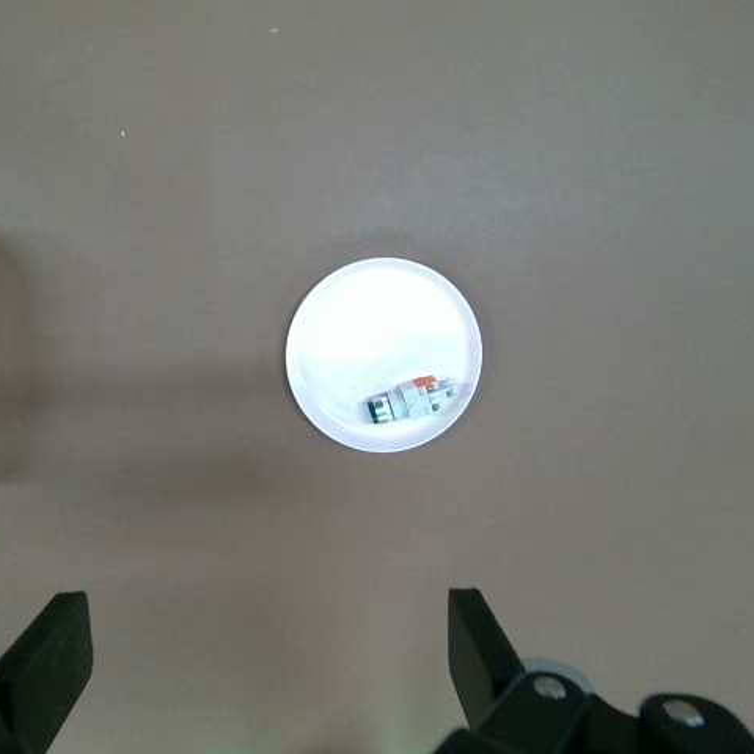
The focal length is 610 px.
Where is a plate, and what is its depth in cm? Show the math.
Pixel: (385, 322)
Edges: (286, 355), (481, 355)
Apparent span = 481 - 286 = 195 px
Real span ≈ 18.6 cm
Depth = focal length · real span / apparent span = 610 · 18.6 / 195 = 58.2 cm
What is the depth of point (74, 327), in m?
0.596
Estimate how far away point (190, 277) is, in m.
0.586
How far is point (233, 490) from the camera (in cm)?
61.8
